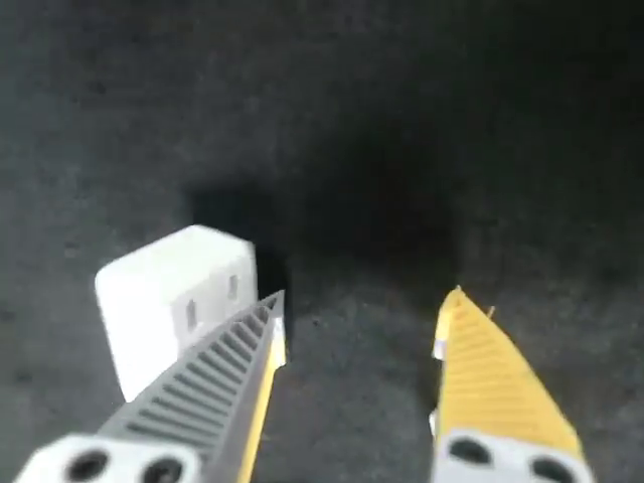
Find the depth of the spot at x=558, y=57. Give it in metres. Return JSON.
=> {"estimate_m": 0.098}
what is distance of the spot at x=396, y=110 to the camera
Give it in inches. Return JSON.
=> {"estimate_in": 4.1}
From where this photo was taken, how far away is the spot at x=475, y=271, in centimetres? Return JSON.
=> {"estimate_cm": 11.9}
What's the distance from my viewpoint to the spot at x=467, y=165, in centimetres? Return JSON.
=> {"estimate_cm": 10.8}
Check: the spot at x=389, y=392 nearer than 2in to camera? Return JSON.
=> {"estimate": false}
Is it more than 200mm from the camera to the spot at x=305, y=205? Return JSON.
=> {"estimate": false}
